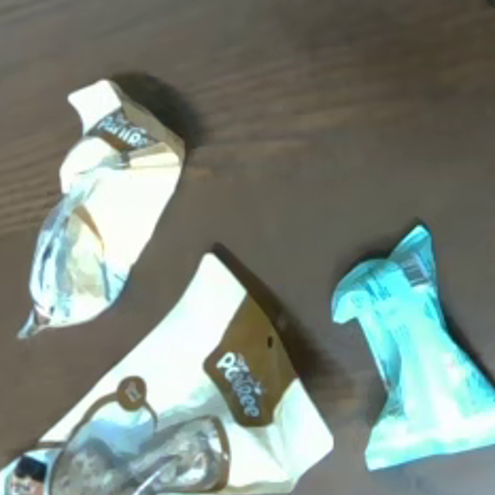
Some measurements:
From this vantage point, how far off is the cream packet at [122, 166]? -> roughly 476 mm
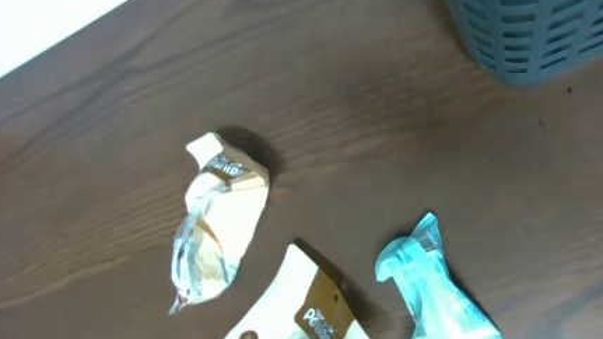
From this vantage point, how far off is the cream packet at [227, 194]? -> roughly 466 mm
